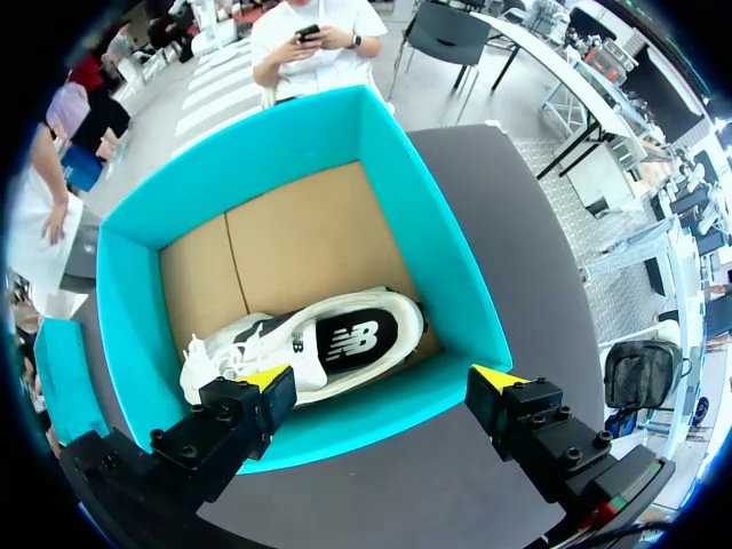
range to point (249, 109): 47.3 in.
point (571, 191) vs point (272, 412) depth delta: 50.5 in.
depth reading for point (408, 294): 11.6 in.
point-to-point distance point (571, 191)–point (272, 412): 84.2 in.
point (329, 406) depth (from camera): 9.2 in.
point (336, 97) distance to camera: 7.5 in.
depth to point (219, 167): 8.0 in.
real distance point (329, 406) to point (249, 109): 74.9 in.
